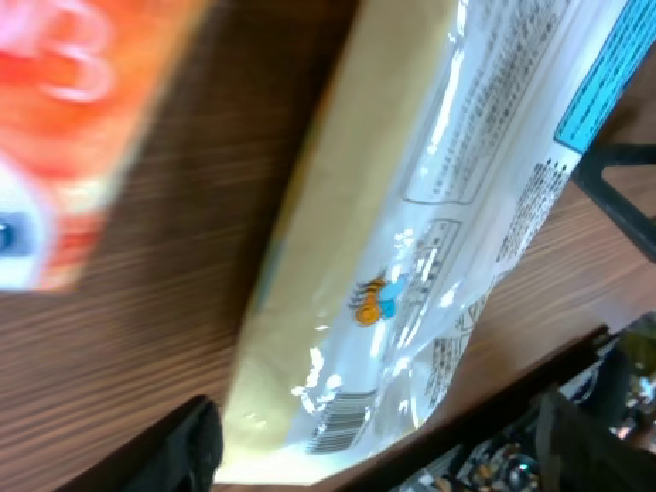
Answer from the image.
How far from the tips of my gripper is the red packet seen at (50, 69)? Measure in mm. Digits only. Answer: 80
